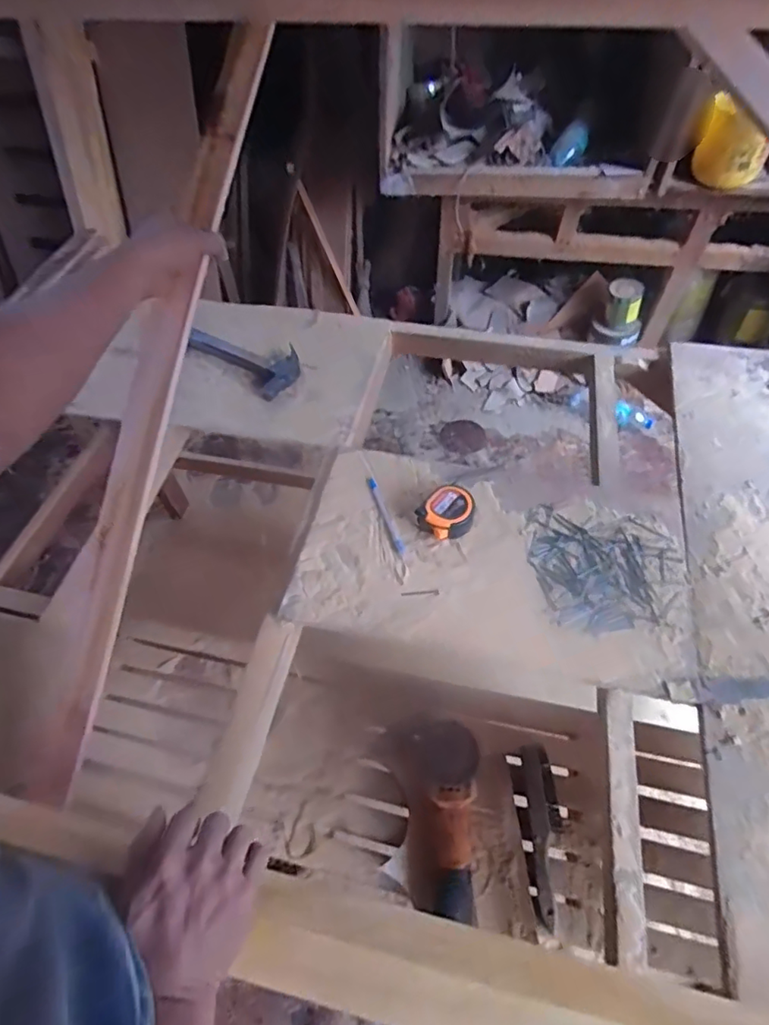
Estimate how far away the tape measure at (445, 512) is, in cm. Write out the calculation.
Edge pixels: (414, 514), (475, 514)
True size across the view: about 8.4 cm
Size in pixels = 475 - 414 = 61 px
Focal length: about 540 px
Distance = focal length * true size / size in pixels = 540 * 8.4 / 61 = 74.4 cm
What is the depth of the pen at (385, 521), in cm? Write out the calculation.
Edge pixels: (367, 478), (402, 558)
True size across the view: about 12.6 cm
Size in pixels = sqrt((402 - 367)^2 + (558 - 478)^2) = 87 px
Distance = focal length * true size / size in pixels = 540 * 12.6 / 87 = 78.2 cm
